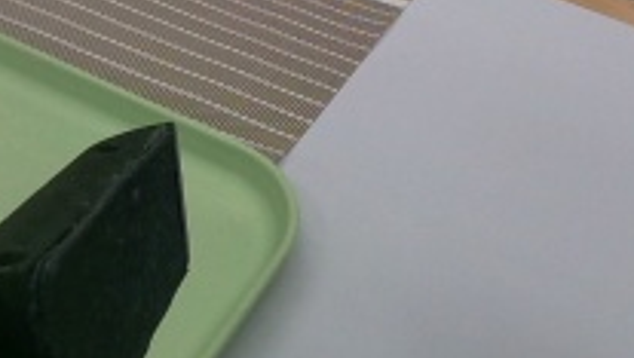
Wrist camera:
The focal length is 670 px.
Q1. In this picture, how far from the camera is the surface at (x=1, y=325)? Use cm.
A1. It's about 7.2 cm away.

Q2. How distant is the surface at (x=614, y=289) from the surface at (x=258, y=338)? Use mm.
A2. That's roughly 123 mm.

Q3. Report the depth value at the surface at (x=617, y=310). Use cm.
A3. I'd say 21.8 cm.

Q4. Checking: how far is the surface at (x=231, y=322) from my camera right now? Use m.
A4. 0.181 m or so.

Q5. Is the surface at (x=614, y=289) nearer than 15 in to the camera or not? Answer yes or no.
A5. Yes

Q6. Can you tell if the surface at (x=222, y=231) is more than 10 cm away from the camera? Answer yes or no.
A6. Yes

